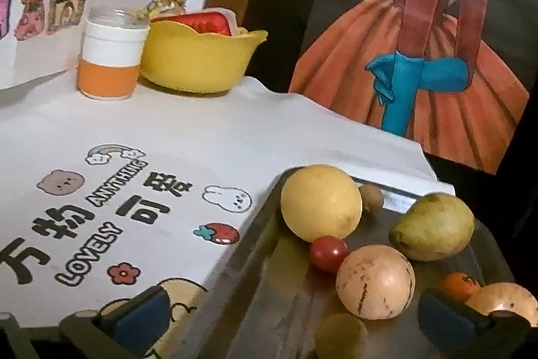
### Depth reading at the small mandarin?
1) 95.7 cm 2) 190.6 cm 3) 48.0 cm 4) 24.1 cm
4

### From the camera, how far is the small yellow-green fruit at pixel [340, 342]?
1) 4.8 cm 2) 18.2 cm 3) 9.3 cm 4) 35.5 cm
2

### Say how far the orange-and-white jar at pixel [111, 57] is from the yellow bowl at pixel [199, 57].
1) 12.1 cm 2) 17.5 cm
1

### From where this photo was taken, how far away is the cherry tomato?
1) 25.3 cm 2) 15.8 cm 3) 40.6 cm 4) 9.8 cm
1

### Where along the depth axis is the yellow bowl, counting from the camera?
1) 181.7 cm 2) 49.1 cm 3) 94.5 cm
2

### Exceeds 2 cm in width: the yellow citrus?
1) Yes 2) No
1

